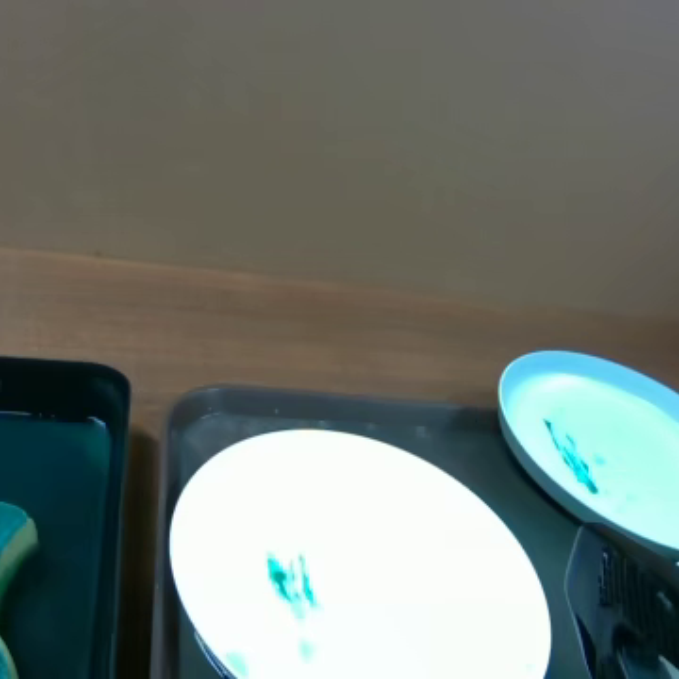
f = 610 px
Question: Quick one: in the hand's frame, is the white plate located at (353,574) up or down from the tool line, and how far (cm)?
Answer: You'd move 17.1 cm down.

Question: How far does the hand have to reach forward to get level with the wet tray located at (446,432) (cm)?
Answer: Still 29.6 cm.

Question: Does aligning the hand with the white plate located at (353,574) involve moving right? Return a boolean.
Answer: True

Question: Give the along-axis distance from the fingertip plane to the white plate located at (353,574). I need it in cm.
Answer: Close to 15.6 cm.

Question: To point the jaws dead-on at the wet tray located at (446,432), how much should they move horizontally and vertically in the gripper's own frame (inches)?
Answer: Shift 5.1 in right and 7.1 in down.

